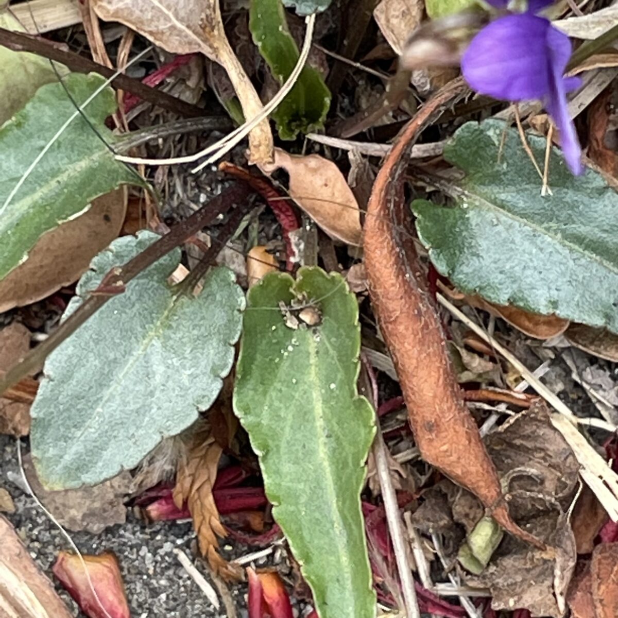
the reddish stem fragment located at x=273, y=203 measured width: 0.2 centimeters.
the purple violet flower located at x=525, y=68 distance from viewpoint: 13.4 centimeters.
object width the green leaf located at x=132, y=368: 1.8 centimeters.
the purple violet flower located at x=525, y=68 span: 1.6 centimeters.
